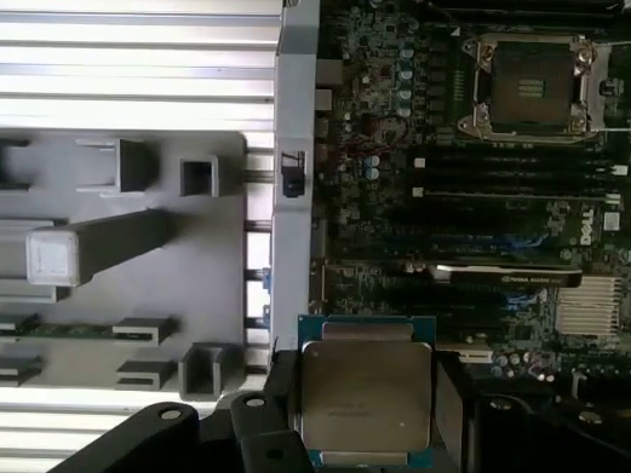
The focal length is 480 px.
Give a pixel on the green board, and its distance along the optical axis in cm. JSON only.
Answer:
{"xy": [619, 241], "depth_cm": 35.0}

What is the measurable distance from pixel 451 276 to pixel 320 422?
158mm

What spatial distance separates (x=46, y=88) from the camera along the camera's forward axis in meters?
0.376

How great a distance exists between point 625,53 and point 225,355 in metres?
0.369

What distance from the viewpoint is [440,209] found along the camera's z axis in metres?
0.350

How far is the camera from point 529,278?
11.26 inches

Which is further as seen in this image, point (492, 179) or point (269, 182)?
point (269, 182)

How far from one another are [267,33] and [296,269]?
23.0 cm

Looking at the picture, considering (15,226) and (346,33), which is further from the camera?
(15,226)

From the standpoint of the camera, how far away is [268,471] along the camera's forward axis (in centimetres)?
8.6

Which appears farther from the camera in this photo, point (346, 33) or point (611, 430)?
point (346, 33)

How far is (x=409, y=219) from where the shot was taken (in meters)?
0.353

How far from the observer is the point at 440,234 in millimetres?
353

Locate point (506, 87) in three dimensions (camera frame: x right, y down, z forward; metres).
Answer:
(0.138, -0.107, 0.337)

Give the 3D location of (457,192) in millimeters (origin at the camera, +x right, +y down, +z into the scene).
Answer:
(102, -31, 341)

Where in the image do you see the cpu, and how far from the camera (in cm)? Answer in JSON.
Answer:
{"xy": [365, 399], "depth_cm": 15.7}

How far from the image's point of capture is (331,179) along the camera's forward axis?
13.79 inches

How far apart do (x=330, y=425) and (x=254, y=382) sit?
0.826ft

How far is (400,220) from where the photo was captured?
353mm
